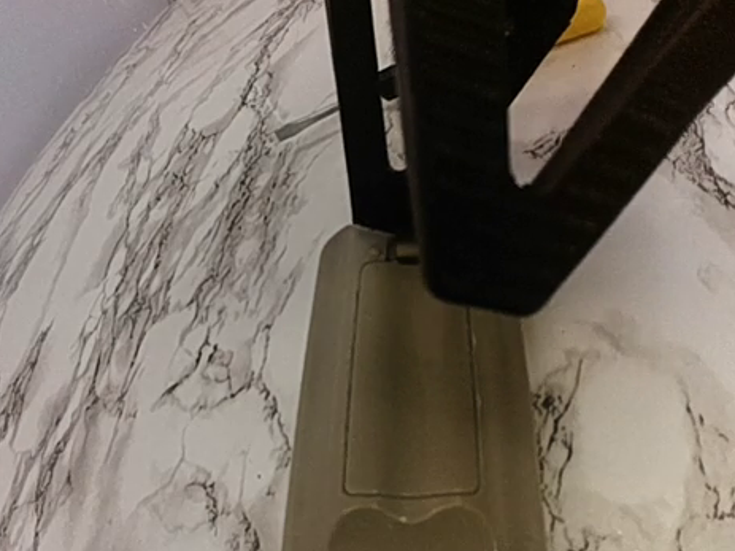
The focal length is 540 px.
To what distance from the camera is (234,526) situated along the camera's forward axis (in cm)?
13.6

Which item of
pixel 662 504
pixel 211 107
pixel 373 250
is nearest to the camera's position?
pixel 662 504

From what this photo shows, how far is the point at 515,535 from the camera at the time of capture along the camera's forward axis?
0.263ft

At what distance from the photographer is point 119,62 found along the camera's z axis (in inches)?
23.86

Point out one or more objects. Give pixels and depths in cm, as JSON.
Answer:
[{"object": "marble-patterned tabletop", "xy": [715, 442], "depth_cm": 9.1}, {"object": "remote control", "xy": [410, 442], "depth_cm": 9.1}]

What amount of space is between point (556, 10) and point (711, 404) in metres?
0.10

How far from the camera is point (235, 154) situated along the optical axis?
26.3 cm

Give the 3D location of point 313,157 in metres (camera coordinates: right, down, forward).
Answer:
(-0.023, -0.050, 0.224)

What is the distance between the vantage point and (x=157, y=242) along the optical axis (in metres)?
0.25

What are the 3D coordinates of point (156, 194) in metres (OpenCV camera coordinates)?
(-0.118, -0.046, 0.285)

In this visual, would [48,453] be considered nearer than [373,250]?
No

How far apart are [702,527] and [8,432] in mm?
293

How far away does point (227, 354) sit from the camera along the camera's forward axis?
0.582 feet

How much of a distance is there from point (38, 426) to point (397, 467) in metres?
0.21

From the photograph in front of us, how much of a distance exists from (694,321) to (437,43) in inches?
3.83

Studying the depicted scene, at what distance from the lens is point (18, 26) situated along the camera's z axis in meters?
0.53

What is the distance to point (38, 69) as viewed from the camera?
56.4 centimetres

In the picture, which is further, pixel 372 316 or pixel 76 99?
pixel 76 99
